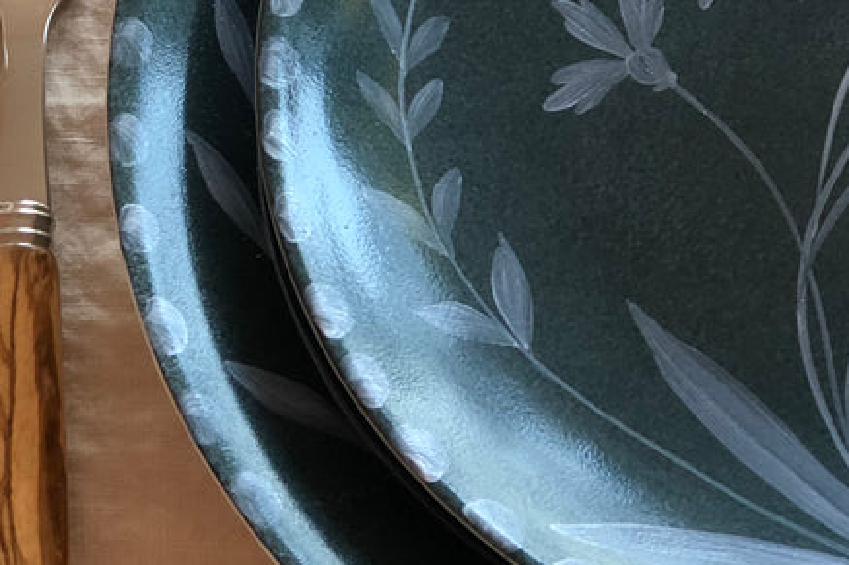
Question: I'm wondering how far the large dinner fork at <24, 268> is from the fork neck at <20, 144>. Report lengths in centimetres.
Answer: Around 2.8cm.

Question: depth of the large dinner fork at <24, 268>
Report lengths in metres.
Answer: Around 0.538m.

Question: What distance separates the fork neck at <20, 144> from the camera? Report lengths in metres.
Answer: Around 0.554m.

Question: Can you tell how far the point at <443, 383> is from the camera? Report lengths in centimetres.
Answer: Around 50.0cm.

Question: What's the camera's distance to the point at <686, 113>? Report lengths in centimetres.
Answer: Around 52.7cm.

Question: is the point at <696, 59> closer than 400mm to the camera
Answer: Nope.

